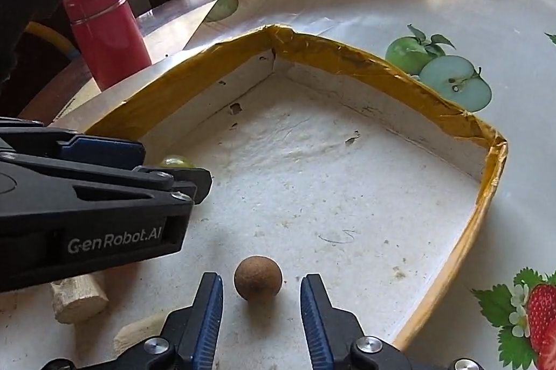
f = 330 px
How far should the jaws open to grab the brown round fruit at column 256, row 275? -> roughly 2.1 cm
